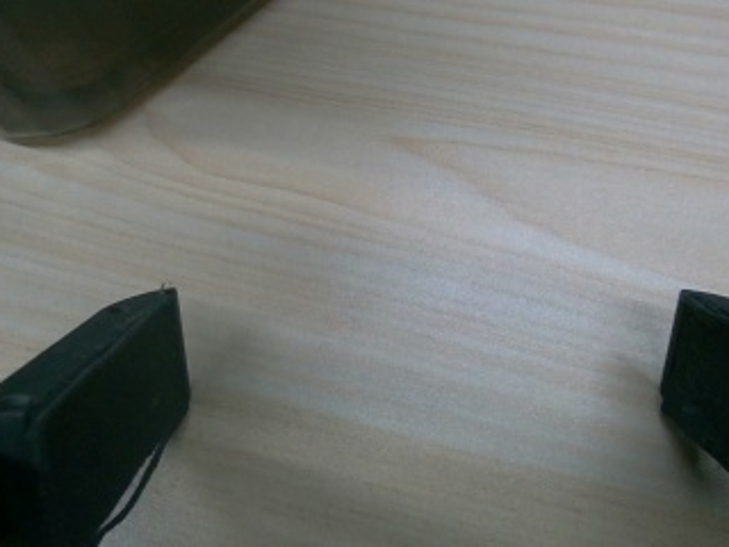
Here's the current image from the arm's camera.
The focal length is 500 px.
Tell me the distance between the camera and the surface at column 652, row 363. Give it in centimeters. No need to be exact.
around 10 centimetres
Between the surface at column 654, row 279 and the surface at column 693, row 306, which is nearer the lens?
the surface at column 693, row 306
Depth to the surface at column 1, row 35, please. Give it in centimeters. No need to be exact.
around 10 centimetres
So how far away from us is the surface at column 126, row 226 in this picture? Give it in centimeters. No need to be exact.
around 12 centimetres
